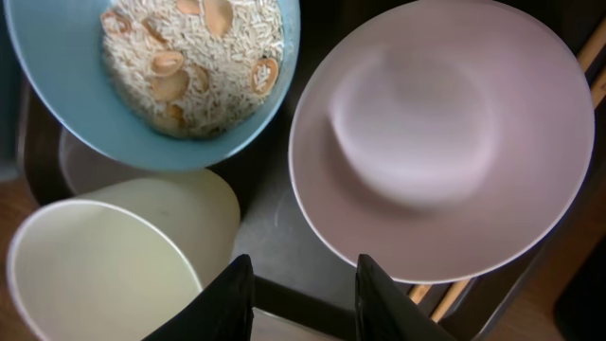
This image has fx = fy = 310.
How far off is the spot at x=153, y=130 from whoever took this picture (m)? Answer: Around 0.163 metres.
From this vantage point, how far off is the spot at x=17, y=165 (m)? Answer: It's 0.186 metres away.
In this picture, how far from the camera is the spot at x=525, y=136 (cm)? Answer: Around 14.1 centimetres.
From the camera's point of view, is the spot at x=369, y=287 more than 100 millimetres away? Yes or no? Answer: no
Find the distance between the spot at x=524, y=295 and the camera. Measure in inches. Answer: Depth: 7.5 inches.
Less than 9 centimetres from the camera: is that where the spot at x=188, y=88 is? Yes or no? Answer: no
